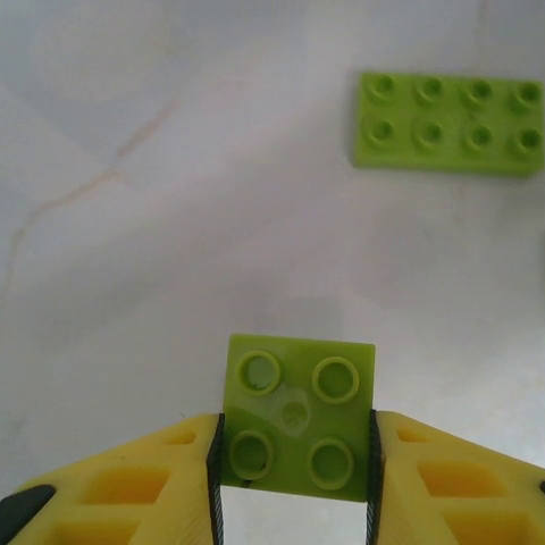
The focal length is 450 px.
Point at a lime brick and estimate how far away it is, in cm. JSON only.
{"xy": [300, 392], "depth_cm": 9.0}
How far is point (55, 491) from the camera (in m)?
0.062
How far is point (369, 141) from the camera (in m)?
0.146
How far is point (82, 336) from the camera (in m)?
0.151
